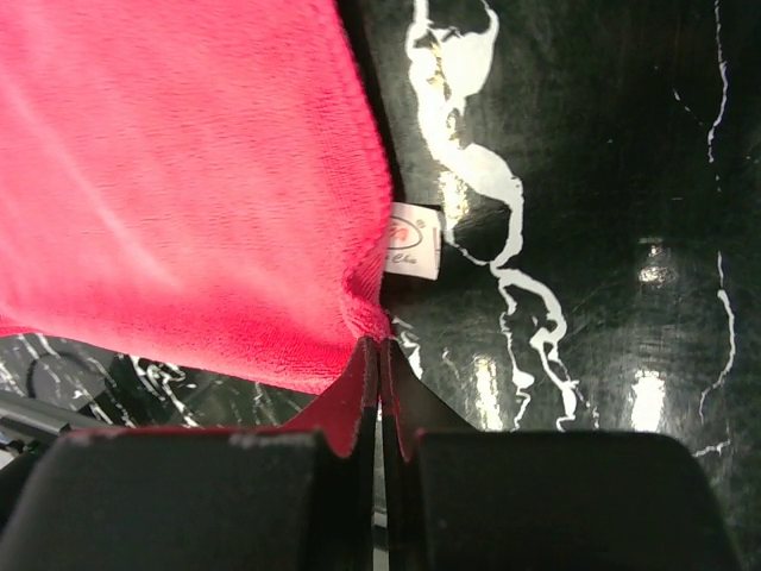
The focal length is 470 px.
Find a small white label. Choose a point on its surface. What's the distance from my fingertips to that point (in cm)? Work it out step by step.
Where the fingertips would meet: at (379, 351), depth ≈ 14.9 cm
Small white label: at (413, 252), depth ≈ 14.6 cm
Ahead = object depth - fingertip depth = 14.6 - 14.9 = -0.3 cm
Right of the fingertips ≈ 1.1 cm
Down from the fingertips ≈ -3.1 cm
Straight-line distance = √(ahead² + right² + down²) = √((-0.3)² + 1.1² + (-3.1)²) = 3.3 cm
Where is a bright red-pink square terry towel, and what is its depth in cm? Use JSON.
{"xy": [196, 187], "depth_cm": 17.0}
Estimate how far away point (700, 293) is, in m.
0.114
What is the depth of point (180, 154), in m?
0.166
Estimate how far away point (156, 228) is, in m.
0.192
